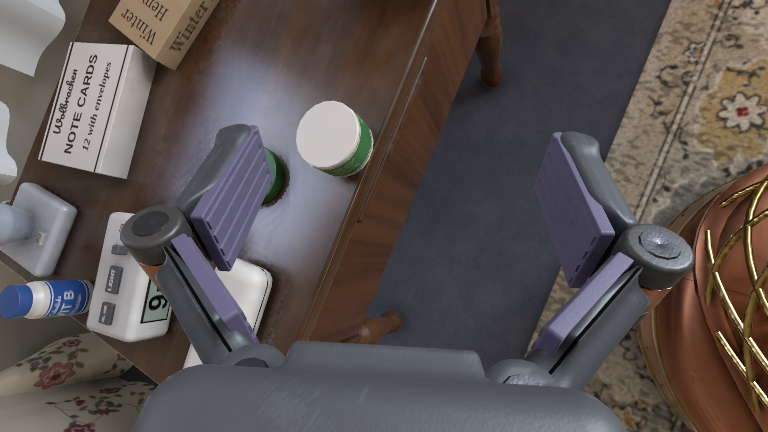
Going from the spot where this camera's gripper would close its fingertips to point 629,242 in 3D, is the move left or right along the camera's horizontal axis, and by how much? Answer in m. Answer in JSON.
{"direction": "right", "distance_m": 0.051}

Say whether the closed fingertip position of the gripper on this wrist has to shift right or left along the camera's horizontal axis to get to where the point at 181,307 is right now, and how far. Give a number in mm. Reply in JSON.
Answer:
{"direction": "left", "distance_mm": 53}

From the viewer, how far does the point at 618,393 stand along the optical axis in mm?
748

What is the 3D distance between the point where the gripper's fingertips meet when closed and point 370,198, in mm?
292

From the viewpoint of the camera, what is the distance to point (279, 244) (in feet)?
1.306

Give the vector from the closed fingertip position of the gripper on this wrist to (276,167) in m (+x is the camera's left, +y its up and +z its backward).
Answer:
(0.117, 0.029, -0.261)

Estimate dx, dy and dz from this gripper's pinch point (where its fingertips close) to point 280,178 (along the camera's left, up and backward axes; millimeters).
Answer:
(115, 18, -267)

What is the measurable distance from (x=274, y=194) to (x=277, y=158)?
0.126ft

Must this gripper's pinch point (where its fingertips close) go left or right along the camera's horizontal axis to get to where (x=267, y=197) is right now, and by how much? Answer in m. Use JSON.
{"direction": "left", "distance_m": 0.128}

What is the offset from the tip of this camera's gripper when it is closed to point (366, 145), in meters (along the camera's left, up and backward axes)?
(0.023, 0.045, -0.225)

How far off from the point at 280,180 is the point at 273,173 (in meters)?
0.011

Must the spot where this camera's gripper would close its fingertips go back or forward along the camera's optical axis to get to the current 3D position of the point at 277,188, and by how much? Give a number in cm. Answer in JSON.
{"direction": "forward", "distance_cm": 26.7}

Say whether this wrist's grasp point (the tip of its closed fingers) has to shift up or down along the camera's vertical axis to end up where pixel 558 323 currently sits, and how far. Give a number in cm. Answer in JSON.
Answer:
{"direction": "down", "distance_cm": 4.2}

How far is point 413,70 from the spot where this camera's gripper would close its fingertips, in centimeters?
27.9

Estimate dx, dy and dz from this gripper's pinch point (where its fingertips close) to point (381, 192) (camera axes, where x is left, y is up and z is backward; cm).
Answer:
(0.9, 0.9, -35.9)

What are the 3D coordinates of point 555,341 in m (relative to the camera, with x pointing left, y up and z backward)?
(-0.034, -0.025, -0.075)

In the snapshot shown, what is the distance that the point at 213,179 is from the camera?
0.354ft

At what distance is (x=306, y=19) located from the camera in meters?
0.423

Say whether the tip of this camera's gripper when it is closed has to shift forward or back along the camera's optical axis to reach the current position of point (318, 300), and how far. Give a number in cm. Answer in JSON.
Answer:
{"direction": "forward", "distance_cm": 24.8}
